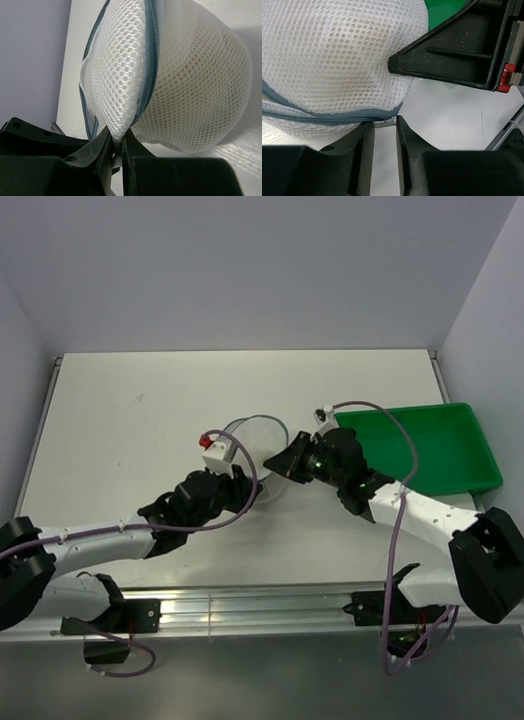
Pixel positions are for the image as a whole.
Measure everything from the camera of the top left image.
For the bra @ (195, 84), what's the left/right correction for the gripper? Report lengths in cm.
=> 5.7 right
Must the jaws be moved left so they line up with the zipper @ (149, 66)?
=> Nope.
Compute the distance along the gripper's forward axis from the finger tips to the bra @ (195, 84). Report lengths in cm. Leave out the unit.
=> 1.0
